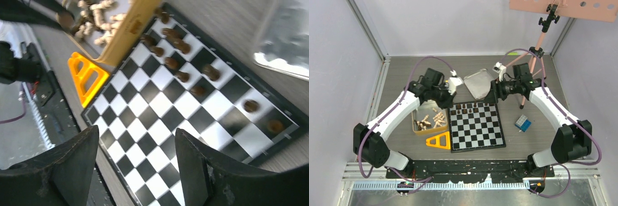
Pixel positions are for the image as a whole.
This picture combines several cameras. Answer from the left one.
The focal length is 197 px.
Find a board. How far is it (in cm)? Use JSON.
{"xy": [149, 113], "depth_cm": 33.8}
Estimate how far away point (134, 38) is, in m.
0.369
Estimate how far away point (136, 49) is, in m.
0.360
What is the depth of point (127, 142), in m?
0.361
